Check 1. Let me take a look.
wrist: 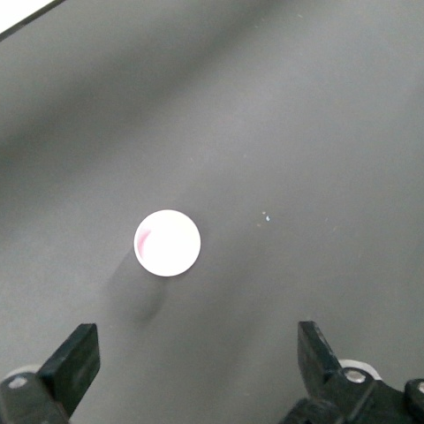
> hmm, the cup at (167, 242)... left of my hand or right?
Left
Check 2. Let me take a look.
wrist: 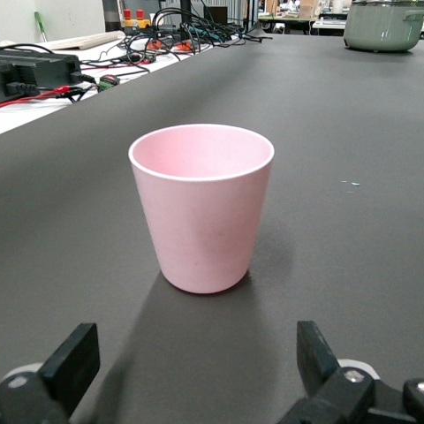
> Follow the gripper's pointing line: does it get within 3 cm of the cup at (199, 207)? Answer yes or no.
No
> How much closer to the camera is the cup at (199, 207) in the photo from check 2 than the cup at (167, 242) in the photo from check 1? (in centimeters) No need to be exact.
30 cm
